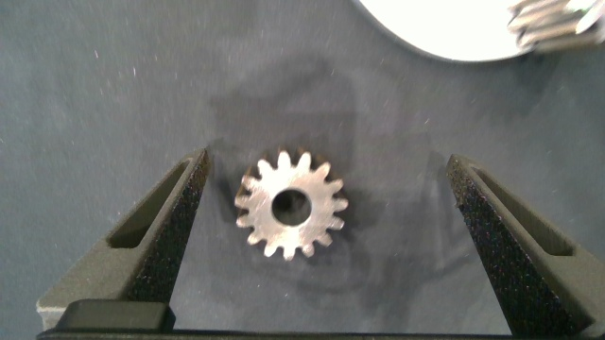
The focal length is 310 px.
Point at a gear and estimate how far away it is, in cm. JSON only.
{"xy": [290, 178], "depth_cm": 11.4}
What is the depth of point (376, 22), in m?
0.131
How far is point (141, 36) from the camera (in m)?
0.122
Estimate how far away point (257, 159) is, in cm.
13.7
